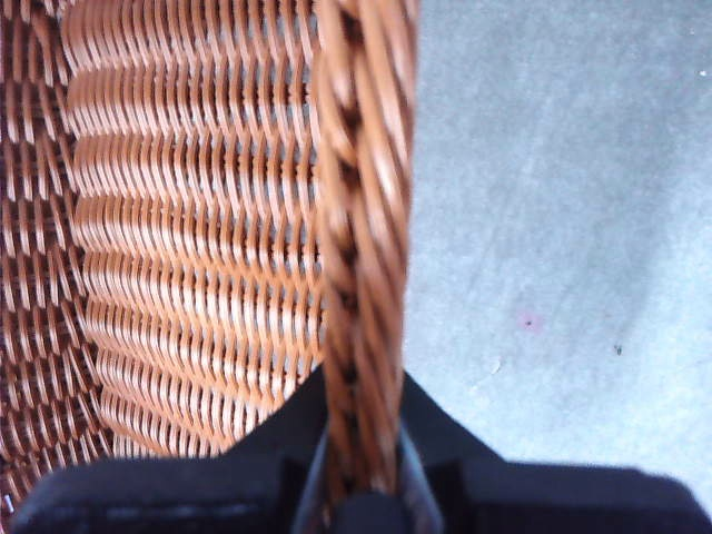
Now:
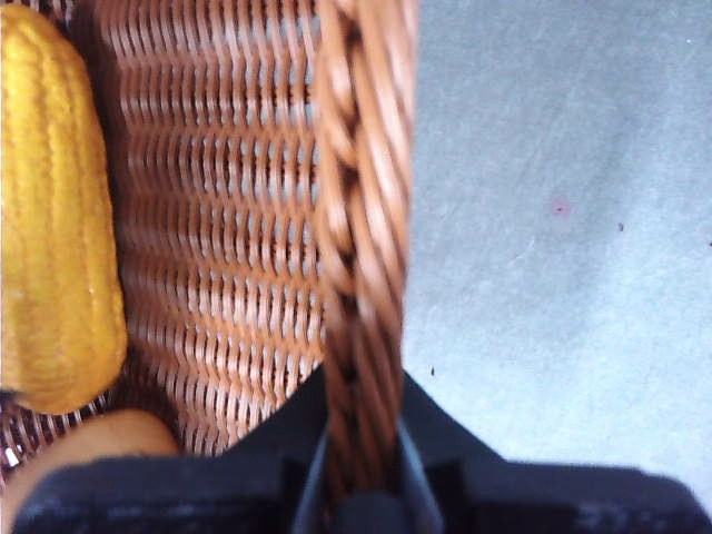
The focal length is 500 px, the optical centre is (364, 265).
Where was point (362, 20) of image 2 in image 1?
moved
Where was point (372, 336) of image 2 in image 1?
moved
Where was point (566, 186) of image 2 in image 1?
[533, 293]
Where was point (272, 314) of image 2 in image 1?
moved
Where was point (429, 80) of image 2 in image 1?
hidden
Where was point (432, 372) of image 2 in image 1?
hidden
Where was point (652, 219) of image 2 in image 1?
[664, 339]
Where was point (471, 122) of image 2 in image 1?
hidden
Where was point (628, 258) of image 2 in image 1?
[631, 391]
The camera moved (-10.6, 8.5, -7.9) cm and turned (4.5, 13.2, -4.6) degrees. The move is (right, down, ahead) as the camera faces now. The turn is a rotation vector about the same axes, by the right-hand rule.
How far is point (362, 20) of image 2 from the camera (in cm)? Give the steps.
In image 1: it moved, so can't triangulate
Depth by eye: about 8.1 cm
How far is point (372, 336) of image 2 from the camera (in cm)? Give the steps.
In image 1: it moved, so can't triangulate
Depth by eye: about 8.8 cm
